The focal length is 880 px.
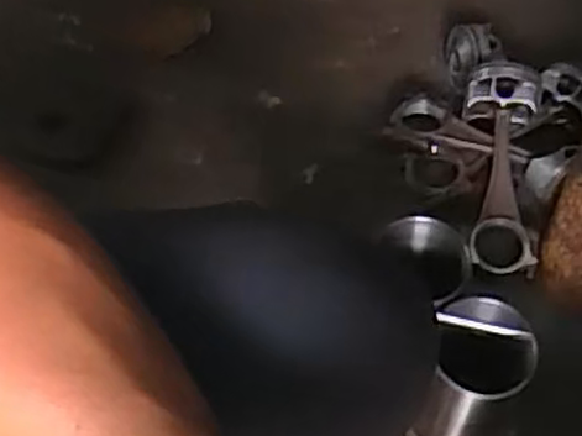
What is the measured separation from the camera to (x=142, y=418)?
265 millimetres

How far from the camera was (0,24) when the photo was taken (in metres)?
1.024

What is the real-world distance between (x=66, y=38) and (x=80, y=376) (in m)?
0.803

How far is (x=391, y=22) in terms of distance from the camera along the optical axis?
3.283 ft

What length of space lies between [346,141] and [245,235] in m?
0.546

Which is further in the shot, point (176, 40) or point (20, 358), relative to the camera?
point (176, 40)

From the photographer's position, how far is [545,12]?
39.03 inches

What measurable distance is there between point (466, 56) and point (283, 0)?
0.886ft

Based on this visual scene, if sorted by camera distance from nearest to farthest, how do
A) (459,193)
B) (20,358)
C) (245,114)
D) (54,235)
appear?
(20,358) → (54,235) → (459,193) → (245,114)

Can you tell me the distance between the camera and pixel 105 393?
26.9 centimetres

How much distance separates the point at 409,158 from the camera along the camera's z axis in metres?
0.860

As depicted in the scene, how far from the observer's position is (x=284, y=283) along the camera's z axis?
336mm

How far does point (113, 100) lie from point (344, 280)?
0.704m

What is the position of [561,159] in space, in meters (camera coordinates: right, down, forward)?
(0.248, -0.053, 0.802)

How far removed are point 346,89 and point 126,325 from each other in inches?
25.58

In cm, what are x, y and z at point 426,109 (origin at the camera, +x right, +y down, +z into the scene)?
(13.6, -10.9, 88.0)

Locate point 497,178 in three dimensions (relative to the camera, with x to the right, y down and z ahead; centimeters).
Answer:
(19.8, -3.8, 84.4)

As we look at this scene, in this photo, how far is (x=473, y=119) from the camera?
0.857 meters

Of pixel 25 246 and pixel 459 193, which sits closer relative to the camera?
pixel 25 246

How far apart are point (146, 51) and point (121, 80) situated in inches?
1.72

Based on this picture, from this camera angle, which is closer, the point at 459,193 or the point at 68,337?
the point at 68,337

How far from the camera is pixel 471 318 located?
1.989 feet

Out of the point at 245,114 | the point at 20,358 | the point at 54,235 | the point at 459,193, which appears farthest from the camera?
the point at 245,114
